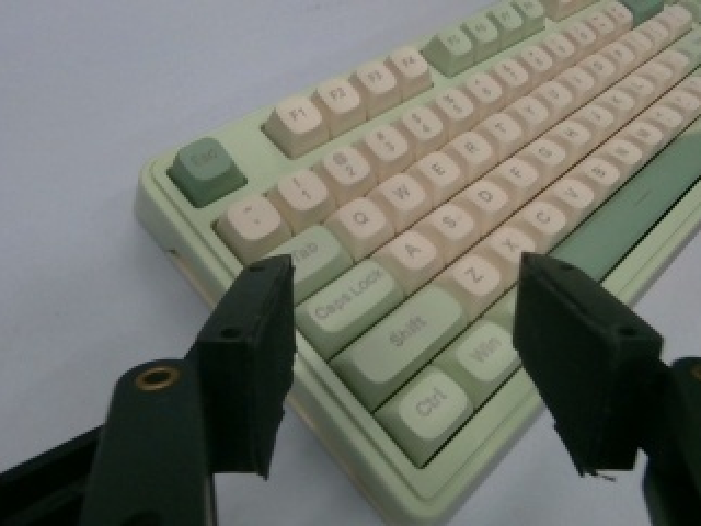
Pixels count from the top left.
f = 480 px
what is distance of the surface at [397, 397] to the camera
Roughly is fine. 0.13m.
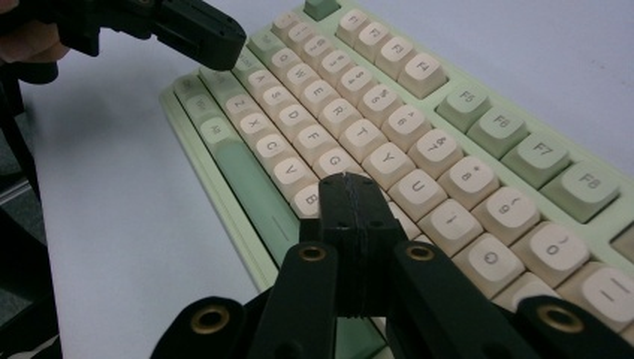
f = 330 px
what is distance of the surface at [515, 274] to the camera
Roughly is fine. 0.11m.
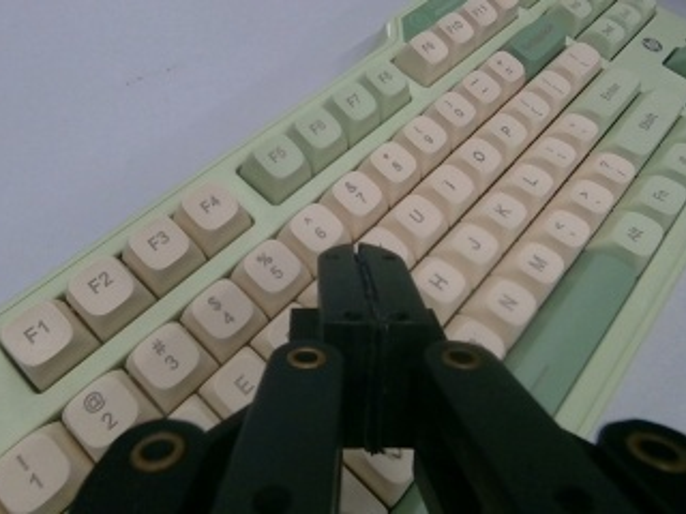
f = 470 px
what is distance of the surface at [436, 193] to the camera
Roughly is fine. 0.16m.
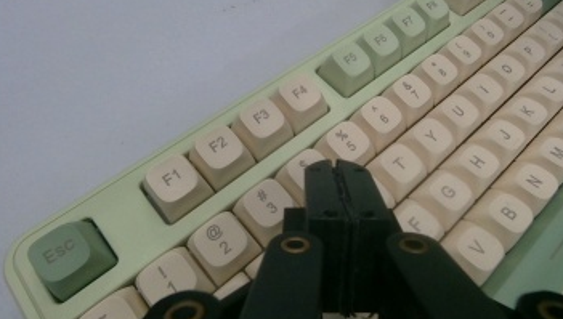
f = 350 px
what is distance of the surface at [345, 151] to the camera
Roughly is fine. 0.13m.
